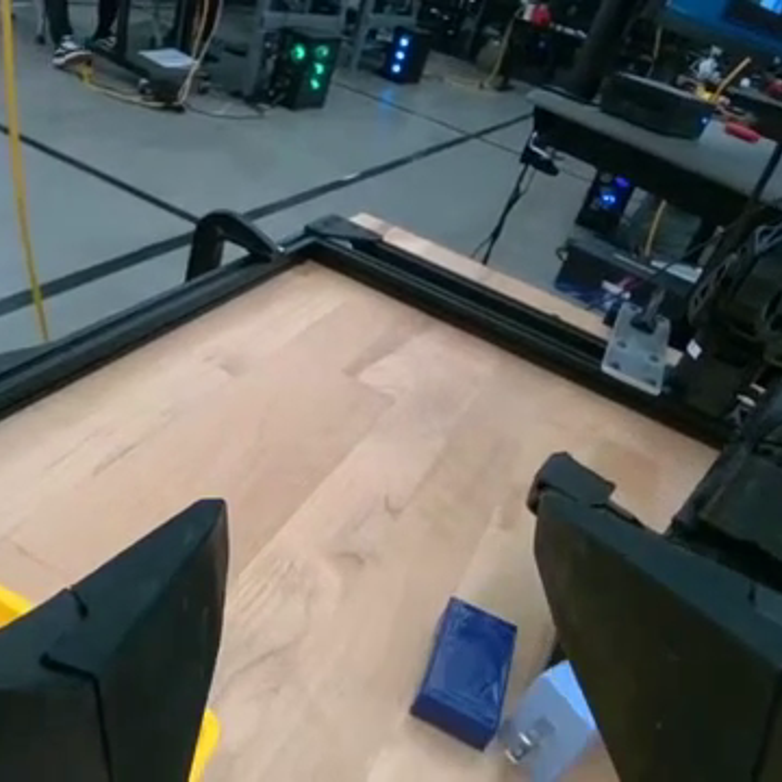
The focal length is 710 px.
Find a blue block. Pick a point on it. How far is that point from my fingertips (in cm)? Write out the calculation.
Where the fingertips would meet: at (379, 521), depth: about 11.0 cm
Blue block: at (461, 696), depth: about 29.4 cm
Ahead = object depth - fingertip depth = 29.4 - 11.0 = 18.4 cm
Right of the fingertips: about 5.2 cm
Down from the fingertips: about 10.6 cm
Straight-line distance = sqrt(ahead^2 + right^2 + down^2) = sqrt(18.4^2 + 5.2^2 + 10.6^2) = 21.9 cm
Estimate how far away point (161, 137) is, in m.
3.457
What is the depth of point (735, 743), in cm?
6.3
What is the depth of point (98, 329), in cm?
44.4
